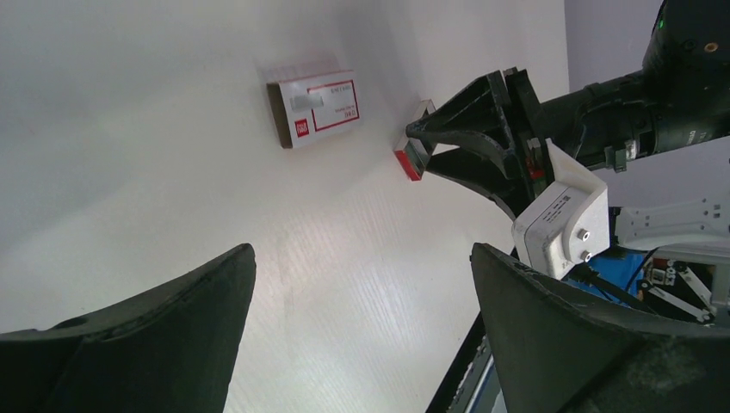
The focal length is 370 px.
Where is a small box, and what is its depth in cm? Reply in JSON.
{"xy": [315, 107], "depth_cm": 23.2}
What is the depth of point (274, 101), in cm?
22.2
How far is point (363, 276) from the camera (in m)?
0.298
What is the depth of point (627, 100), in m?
0.231
